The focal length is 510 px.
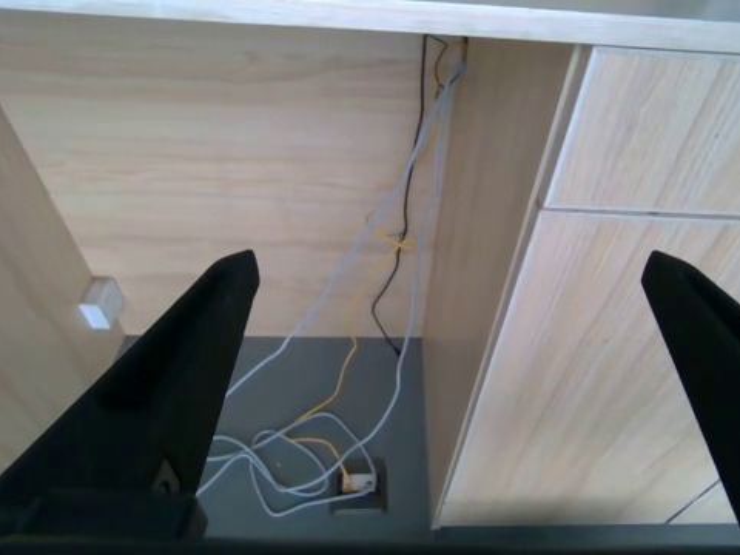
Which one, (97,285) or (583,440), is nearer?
(583,440)

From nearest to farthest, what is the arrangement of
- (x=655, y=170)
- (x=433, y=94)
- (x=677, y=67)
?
(x=677, y=67)
(x=655, y=170)
(x=433, y=94)

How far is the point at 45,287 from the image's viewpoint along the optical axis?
3.351 feet

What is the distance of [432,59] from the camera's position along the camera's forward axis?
0.795 m

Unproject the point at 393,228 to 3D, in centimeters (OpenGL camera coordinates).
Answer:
(5.3, 9.4, -105.2)

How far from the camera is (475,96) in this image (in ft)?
2.132

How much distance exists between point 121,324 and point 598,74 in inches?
48.50

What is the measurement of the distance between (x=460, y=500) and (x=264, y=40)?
0.781 meters

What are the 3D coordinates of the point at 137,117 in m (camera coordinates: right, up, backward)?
(-0.381, 0.264, -0.912)

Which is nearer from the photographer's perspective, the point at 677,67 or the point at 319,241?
the point at 677,67

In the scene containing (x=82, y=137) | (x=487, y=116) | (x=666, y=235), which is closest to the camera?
(x=666, y=235)

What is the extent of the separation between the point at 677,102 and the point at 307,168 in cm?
71.1

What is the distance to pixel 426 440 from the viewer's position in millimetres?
1101

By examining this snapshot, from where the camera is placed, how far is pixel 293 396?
119.8cm

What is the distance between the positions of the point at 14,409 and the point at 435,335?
747 millimetres

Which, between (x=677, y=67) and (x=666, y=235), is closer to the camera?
(x=677, y=67)

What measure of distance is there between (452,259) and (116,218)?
2.227 feet

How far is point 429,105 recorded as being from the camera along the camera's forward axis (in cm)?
84.3

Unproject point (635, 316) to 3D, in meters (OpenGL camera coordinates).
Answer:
(0.263, -0.039, -0.488)

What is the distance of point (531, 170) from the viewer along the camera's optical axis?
409mm

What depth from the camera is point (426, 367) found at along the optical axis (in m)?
1.135

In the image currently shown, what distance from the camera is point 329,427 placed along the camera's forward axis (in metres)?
1.145

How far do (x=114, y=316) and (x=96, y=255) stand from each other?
140mm
